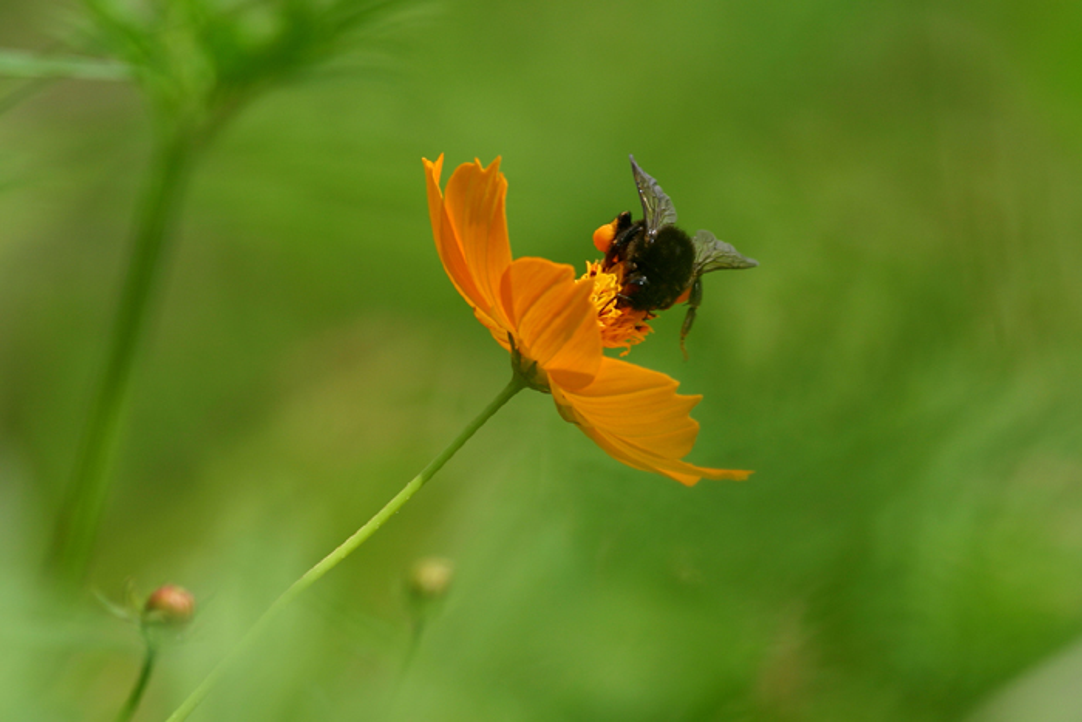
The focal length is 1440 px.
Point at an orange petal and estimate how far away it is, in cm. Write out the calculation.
Pixel: (639, 421)
Edges: (554, 384), (742, 480)
Apparent size = sqrt((742 - 554)^2 + (480 - 384)^2) = 211 px
Real size: about 2.5 cm
Distance = focal length * real size / apparent size = 1440 * 2.5 / 211 = 17.1 cm
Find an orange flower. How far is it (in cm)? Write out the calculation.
Pixel: (560, 331)
Edges: (424, 161), (693, 483)
Apparent size = sqrt((693 - 424)^2 + (483 - 161)^2) = 420 px
Real size: about 4.9 cm
Distance = focal length * real size / apparent size = 1440 * 4.9 / 420 = 16.8 cm
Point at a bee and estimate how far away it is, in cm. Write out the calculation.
Pixel: (662, 255)
Edges: (623, 212), (700, 303)
Apparent size = sqrt((700 - 623)^2 + (303 - 212)^2) = 119 px
Real size: about 1.6 cm
Distance = focal length * real size / apparent size = 1440 * 1.6 / 119 = 19.4 cm
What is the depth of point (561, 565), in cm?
28.6
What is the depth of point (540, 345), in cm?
16.8
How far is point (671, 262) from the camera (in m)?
0.197
